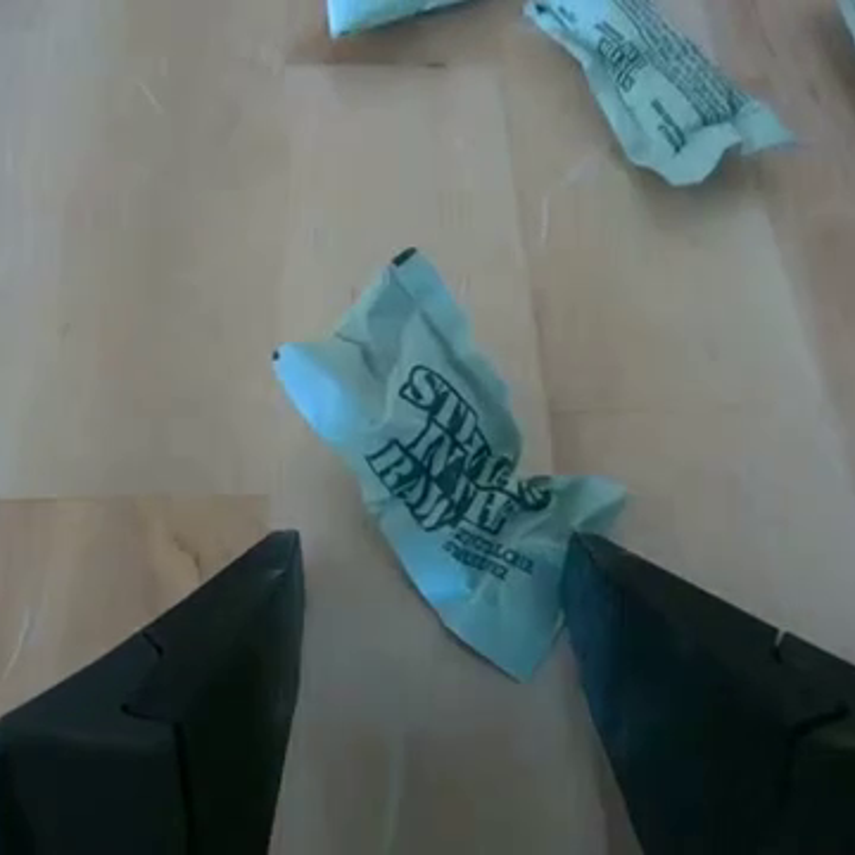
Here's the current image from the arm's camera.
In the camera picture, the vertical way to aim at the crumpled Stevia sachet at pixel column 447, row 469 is up.
